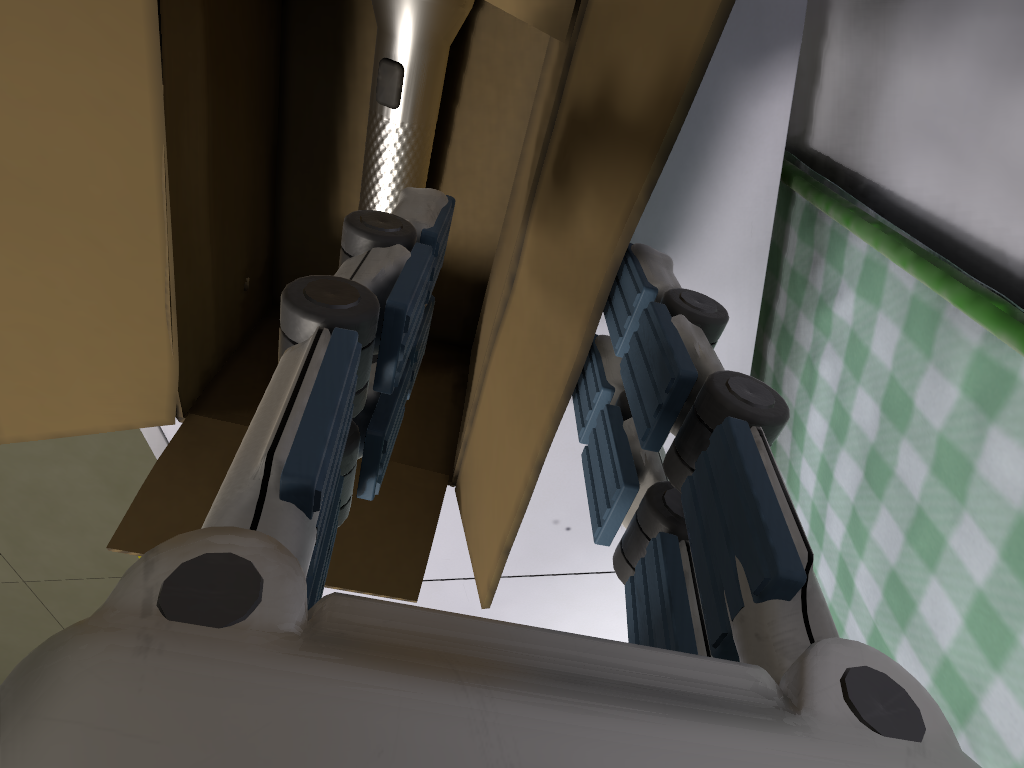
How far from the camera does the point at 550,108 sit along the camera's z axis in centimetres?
18.3

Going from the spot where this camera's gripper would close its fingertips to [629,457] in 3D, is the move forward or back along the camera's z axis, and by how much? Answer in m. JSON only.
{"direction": "back", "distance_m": 0.021}

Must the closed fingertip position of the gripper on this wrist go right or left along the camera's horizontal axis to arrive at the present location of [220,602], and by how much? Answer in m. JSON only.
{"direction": "left", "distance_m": 0.025}

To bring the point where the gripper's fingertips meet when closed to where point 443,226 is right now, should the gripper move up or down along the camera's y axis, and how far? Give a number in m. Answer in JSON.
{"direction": "up", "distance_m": 0.024}

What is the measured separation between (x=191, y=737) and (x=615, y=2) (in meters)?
0.167

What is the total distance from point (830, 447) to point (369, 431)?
0.285m

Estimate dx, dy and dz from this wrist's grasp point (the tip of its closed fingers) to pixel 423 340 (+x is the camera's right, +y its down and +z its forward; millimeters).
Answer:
(-24, 1, 5)

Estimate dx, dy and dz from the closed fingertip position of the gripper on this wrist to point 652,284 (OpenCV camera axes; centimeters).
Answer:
(3.1, -1.0, -1.4)

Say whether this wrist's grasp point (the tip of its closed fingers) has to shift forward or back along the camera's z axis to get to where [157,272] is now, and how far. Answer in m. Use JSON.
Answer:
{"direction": "forward", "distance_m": 0.058}

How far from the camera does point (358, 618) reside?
0.177ft

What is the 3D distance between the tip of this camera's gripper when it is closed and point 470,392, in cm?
12.9

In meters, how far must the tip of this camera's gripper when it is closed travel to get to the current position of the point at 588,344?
0.020

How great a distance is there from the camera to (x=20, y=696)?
39 mm

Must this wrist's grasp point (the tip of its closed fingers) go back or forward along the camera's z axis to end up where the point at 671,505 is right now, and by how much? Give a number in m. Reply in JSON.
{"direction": "back", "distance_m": 0.033}

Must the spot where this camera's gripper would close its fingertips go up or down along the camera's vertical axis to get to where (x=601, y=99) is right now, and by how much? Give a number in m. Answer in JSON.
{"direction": "up", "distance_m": 0.061}

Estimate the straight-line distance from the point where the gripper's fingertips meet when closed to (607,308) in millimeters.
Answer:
26

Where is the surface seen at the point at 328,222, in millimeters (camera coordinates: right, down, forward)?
(-96, -85, 312)

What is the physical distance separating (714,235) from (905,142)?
0.089 metres

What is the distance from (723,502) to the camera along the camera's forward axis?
89mm

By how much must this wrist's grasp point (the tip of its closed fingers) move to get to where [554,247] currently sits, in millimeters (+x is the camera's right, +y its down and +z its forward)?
(11, -28, 25)
